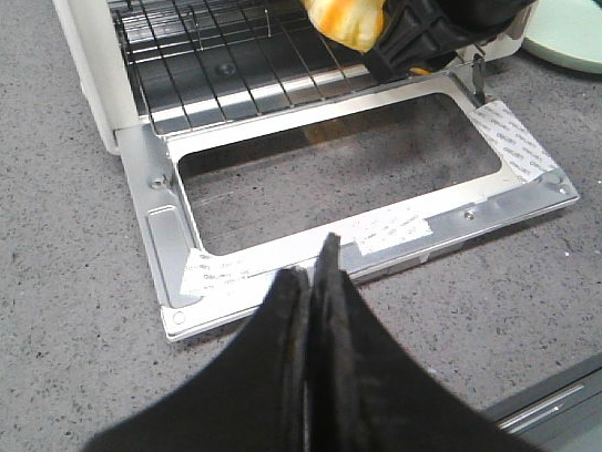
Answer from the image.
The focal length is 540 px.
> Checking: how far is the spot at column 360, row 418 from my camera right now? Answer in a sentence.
The depth is 7cm.
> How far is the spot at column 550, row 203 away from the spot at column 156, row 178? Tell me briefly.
Looks like 26cm.
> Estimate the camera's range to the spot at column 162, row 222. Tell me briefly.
About 34cm.
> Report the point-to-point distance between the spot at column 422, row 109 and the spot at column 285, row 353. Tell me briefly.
Somewhere around 41cm.
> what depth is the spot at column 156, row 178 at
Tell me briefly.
36cm from the camera.
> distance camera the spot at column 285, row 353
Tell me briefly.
Close to 8cm.
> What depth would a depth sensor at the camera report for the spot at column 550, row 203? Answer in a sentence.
Its depth is about 37cm.
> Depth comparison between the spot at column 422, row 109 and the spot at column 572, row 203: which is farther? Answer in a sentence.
The spot at column 422, row 109 is the farther one.
